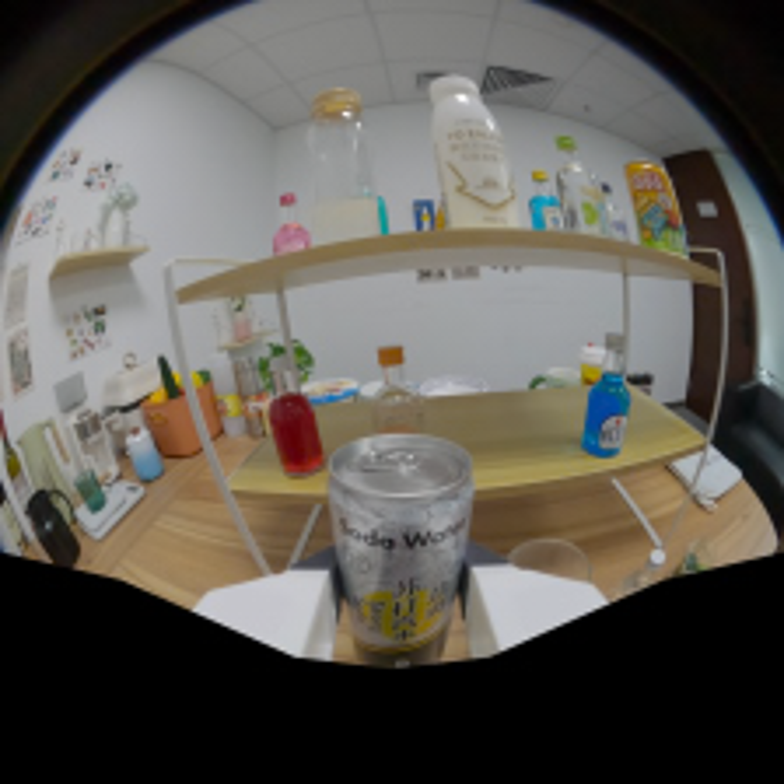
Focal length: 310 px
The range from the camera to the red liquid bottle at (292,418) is 224 millimetres.
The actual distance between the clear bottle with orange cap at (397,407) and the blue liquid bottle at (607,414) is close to 164 millimetres.
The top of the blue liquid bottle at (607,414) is 247 millimetres above the tabletop.
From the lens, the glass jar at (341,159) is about 152 millimetres away.
